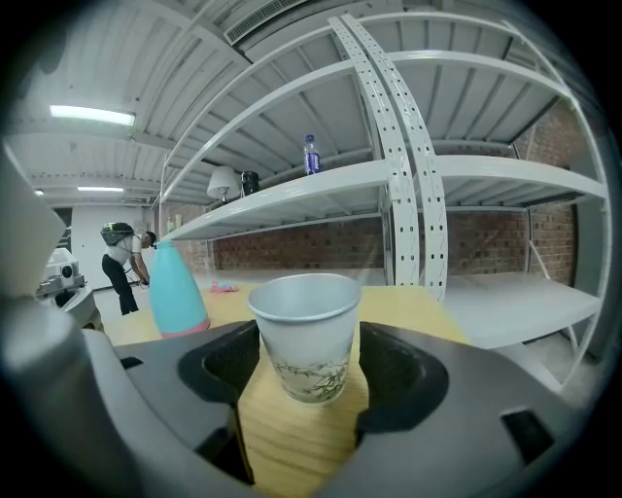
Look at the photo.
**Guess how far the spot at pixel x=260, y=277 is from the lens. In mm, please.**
1022 millimetres, roughly.

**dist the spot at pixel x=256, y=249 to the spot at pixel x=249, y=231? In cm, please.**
That's roughly 18.2 centimetres.

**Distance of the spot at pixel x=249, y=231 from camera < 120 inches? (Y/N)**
Y

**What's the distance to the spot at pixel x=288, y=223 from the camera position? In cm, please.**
109.2 centimetres from the camera.

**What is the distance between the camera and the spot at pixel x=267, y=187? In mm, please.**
1243 millimetres from the camera.

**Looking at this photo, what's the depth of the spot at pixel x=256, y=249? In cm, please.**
About 136.9 centimetres from the camera.

